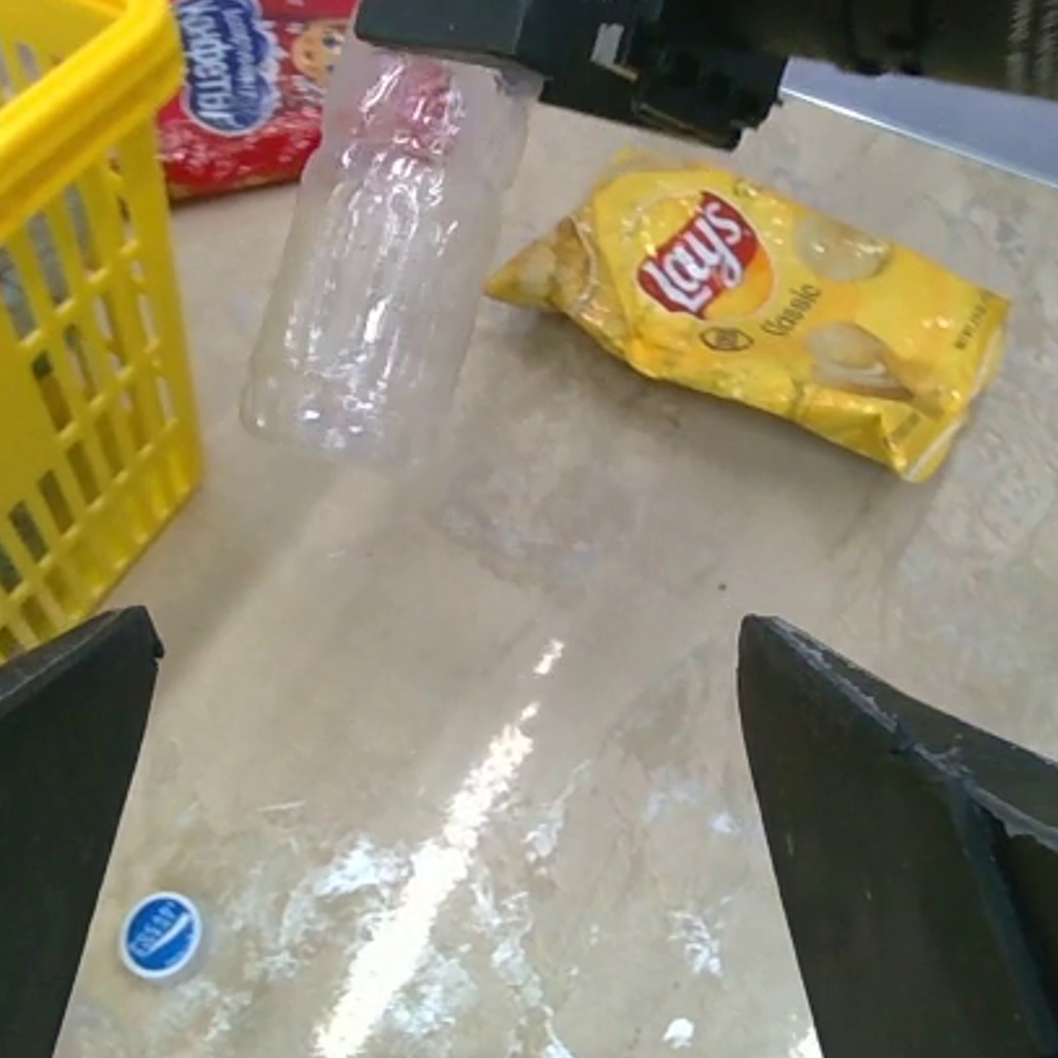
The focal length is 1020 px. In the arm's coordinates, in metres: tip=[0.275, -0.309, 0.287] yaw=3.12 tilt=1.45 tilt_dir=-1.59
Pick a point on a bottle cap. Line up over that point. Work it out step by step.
Bottle cap: pixel (159, 939)
Where the gripper would land: (482, 956)
Offset right in the picture ≈ -0.115 m
Offset up in the picture ≈ 0.003 m
Picture right, in the arm's axes = (cos(yaw), sin(yaw)) = (cos(3.12), sin(3.12)) = (-1.000, 0.022)
Picture up, in the arm's axes = (-sin(yaw), cos(yaw)) = (-0.022, -1.000)
Move = offset right * picture right + offset up * picture up = -0.115 * (-1.000, 0.022) + 0.003 * (-0.022, -1.000) = (0.115, -0.006) m
Target = tip + move = (0.275, -0.309) + (0.115, -0.006) = (0.390, -0.315) m
Length of the move = sqrt(0.115^2 + (-0.006)^2) = 0.115 m
Lined up before moving (within 0.02 m)? 0.115 >= 0.02, so no
